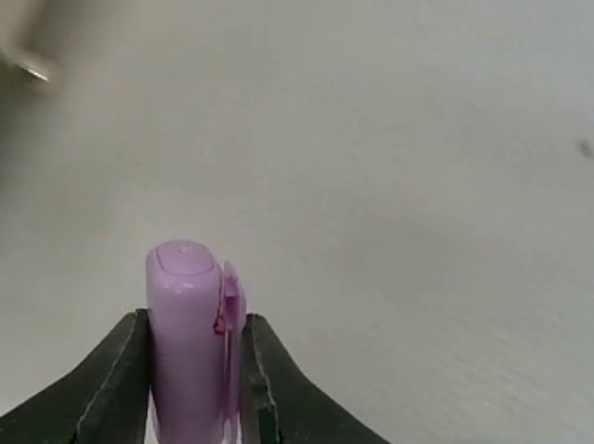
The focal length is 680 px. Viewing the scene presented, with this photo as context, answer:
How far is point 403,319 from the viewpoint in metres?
0.318

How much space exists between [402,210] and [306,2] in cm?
13.3

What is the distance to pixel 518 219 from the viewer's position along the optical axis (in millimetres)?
320

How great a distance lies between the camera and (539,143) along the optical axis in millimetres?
329

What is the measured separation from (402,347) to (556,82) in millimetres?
145

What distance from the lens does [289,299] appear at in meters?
0.333

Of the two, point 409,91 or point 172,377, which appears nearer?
point 172,377

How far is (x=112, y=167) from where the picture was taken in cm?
38.0

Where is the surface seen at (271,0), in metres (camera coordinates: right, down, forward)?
(-0.015, -0.124, 0.388)

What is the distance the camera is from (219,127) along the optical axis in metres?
0.372

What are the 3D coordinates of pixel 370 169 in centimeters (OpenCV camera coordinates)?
(3.6, -2.6, 34.4)

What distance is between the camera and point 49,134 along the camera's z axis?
15.69 inches

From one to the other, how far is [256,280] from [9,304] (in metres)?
0.146

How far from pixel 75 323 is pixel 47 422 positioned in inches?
11.36

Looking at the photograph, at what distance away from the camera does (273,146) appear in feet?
1.183

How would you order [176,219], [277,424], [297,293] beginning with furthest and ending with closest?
1. [176,219]
2. [297,293]
3. [277,424]

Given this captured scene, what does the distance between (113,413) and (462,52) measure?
30.1 centimetres

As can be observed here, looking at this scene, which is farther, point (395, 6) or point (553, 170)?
point (395, 6)

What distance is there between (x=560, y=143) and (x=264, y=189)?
0.141m

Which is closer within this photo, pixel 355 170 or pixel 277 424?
pixel 277 424

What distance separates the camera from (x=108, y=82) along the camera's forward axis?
0.399 m

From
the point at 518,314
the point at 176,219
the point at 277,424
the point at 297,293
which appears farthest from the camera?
the point at 176,219

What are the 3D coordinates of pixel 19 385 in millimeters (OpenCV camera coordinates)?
(-151, 89, 353)
